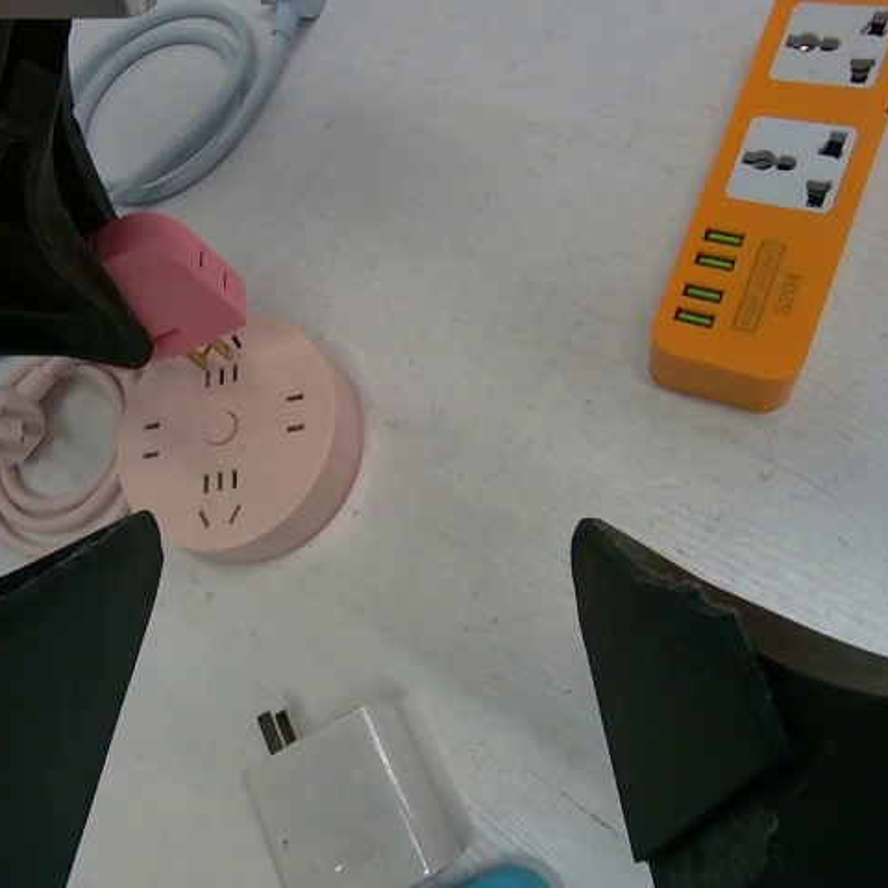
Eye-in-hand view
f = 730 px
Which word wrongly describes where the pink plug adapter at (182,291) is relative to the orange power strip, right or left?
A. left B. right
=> B.
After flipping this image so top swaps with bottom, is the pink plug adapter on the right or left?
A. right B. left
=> B.
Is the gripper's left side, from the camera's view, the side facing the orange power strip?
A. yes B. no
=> B.
